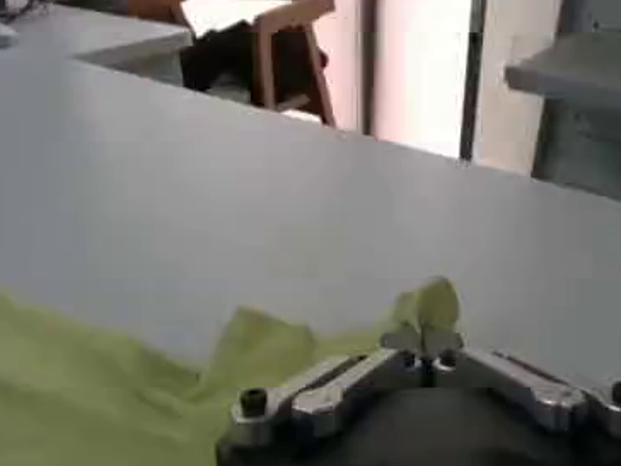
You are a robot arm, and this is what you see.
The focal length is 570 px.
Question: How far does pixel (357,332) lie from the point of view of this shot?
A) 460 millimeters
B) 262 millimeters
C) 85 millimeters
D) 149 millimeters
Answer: B) 262 millimeters

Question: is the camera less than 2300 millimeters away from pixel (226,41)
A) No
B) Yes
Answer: B) Yes

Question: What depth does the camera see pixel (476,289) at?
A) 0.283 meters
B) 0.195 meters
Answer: A) 0.283 meters

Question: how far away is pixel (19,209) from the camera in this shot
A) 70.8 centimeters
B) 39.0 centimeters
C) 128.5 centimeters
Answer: B) 39.0 centimeters

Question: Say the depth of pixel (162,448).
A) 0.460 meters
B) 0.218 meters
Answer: B) 0.218 meters

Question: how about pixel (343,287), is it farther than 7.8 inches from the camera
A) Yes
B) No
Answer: A) Yes

